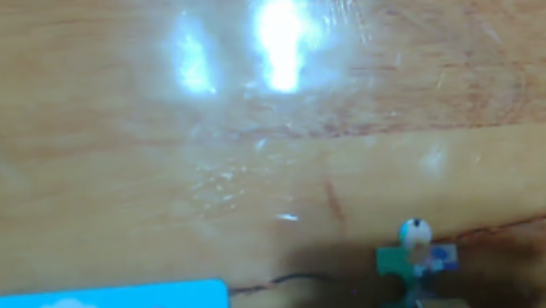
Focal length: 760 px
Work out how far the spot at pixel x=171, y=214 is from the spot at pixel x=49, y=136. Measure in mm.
55mm.

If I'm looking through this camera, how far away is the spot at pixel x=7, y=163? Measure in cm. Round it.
30cm.

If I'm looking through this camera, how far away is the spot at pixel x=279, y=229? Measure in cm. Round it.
29cm.

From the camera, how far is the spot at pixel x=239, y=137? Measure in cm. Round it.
29cm.

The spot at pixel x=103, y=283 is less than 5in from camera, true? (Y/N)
N.

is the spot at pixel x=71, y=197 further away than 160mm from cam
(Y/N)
Y.

